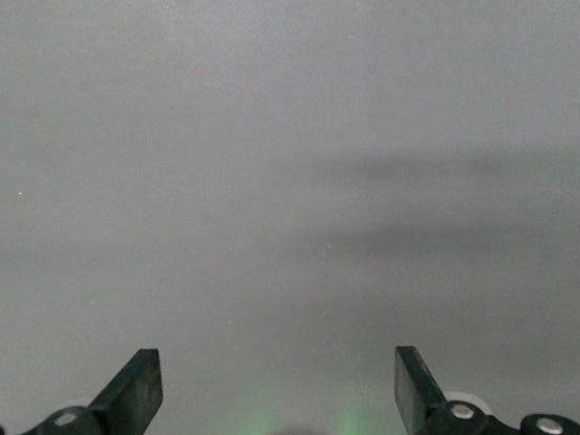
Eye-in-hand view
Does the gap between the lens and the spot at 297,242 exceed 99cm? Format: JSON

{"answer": false}

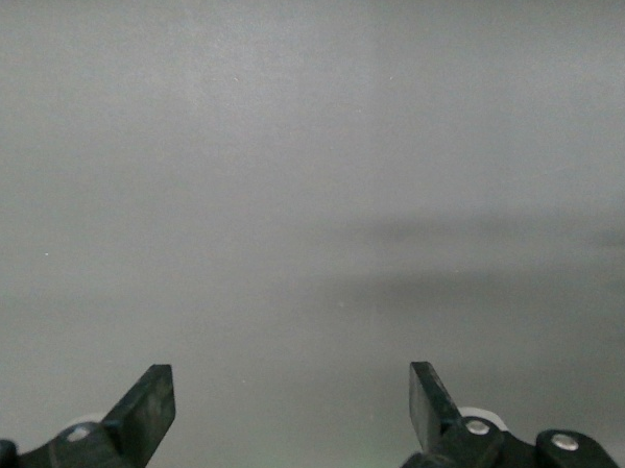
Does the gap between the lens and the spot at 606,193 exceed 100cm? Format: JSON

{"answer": false}

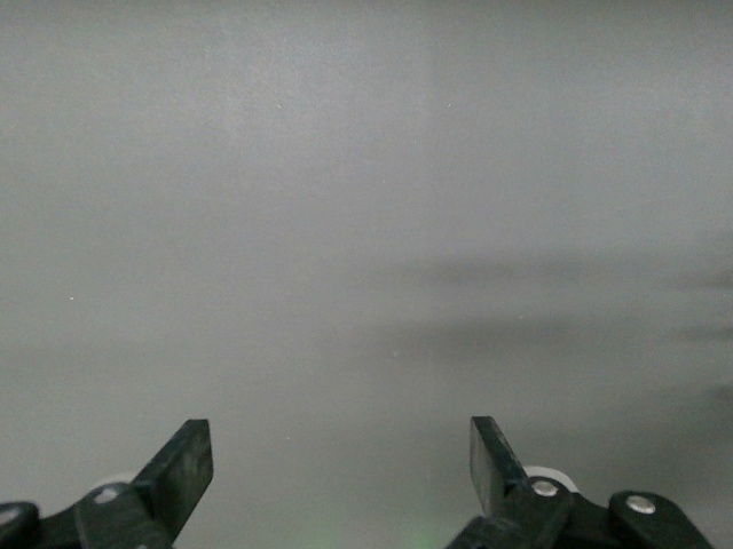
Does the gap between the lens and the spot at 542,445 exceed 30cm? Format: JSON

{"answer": true}

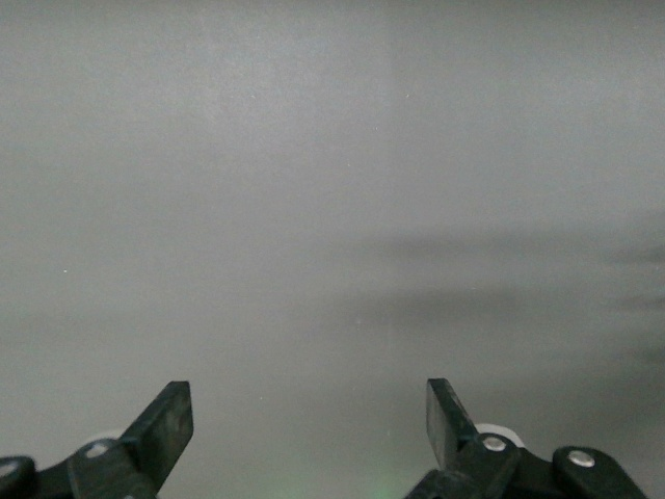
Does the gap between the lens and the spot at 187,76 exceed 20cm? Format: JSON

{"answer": true}

